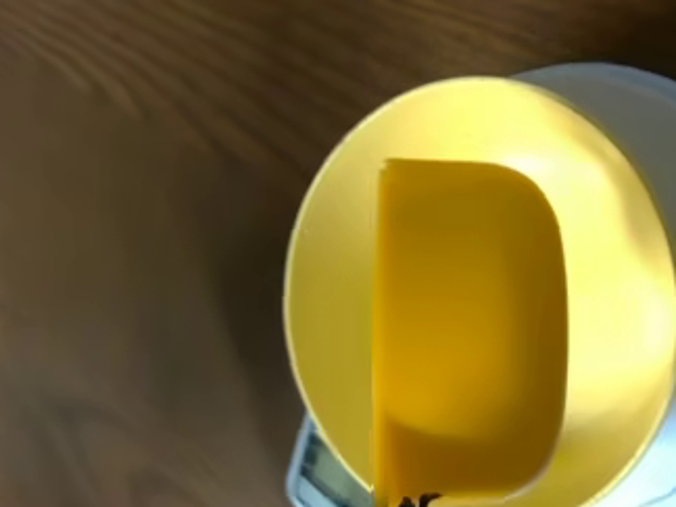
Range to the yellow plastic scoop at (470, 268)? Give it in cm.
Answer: 11.1 cm
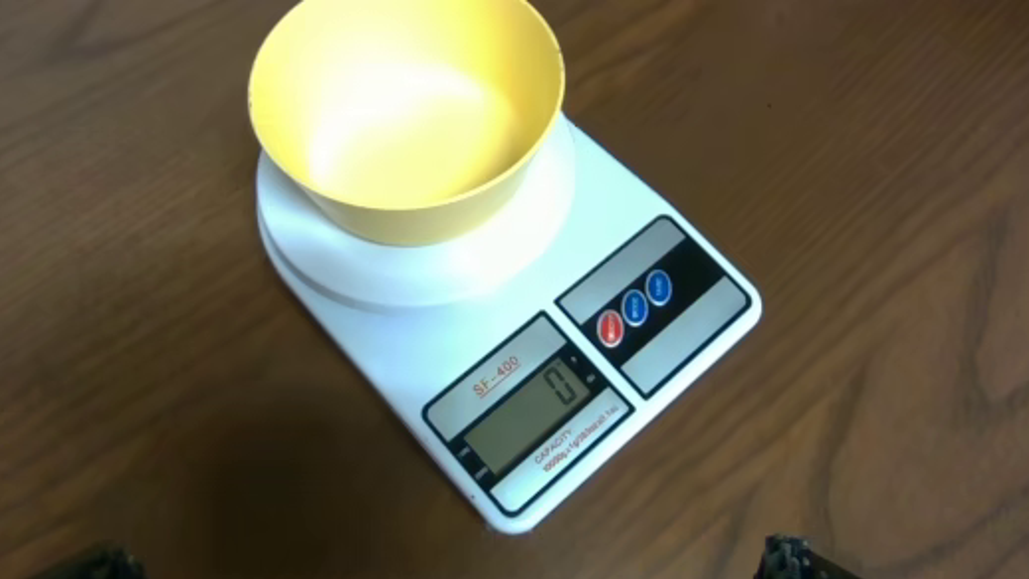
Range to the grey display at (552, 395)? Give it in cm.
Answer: 25.9 cm
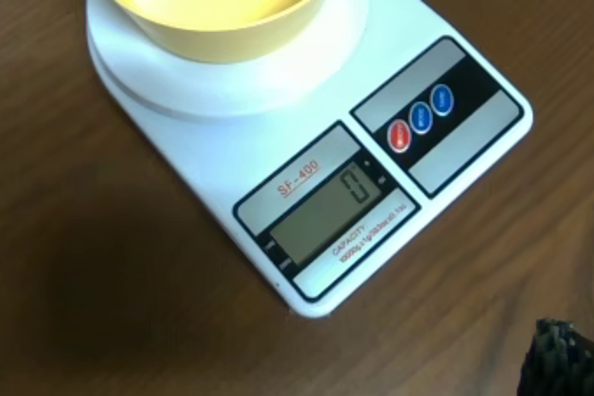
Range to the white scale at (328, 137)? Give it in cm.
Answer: 26.7 cm
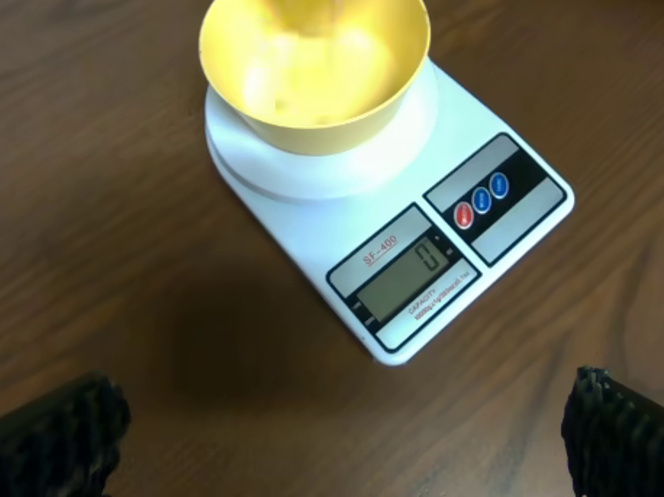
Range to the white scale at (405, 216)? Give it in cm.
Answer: 26.7 cm
